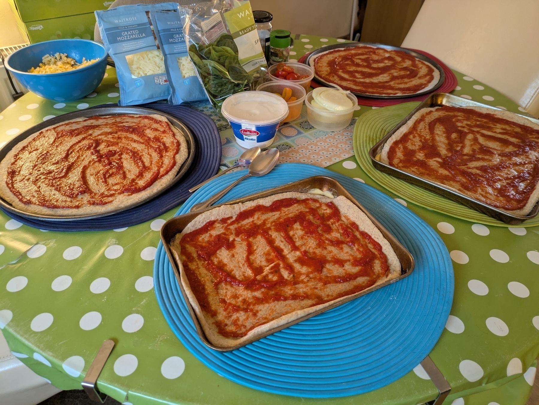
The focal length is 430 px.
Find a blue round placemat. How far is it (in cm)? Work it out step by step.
Location: (341, 329)
Opposite edges: (168, 323), (451, 299)
Apparent size = √((451 − 168)² + (323 − 299)²) = 284 px
Actual size ≈ 33.3 cm
Distance = focal length × actual size / apparent size = 430 × 33.3 / 284 = 50.4 cm
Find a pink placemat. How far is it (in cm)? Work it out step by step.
Location: (391, 102)
Opposite edges: (311, 85), (456, 82)
Apparent size = √((456 − 311)² + (85 − 82)²) = 145 px
Actual size ≈ 33.2 cm
Distance = focal length × actual size / apparent size = 430 × 33.2 / 145 = 98.5 cm
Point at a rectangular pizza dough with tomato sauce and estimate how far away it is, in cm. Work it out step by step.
Location: (277, 262)
Opposite edges: (182, 283), (386, 239)
Apparent size = √((386 − 182)² + (283 − 239)²) = 209 px
Actual size ≈ 28.2 cm
Distance = focal length × actual size / apparent size = 430 × 28.2 / 209 = 58.0 cm
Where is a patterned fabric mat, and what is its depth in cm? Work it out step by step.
Location: (294, 131)
Opposite edges: (222, 141), (369, 108)
Apparent size = √((369 − 222)² + (141 − 108)²) = 151 px
Actual size ≈ 28.9 cm
Distance = focal length × actual size / apparent size = 430 × 28.9 / 151 = 82.3 cm
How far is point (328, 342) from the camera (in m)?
0.491
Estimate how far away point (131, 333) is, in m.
0.501
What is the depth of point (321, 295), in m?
0.543
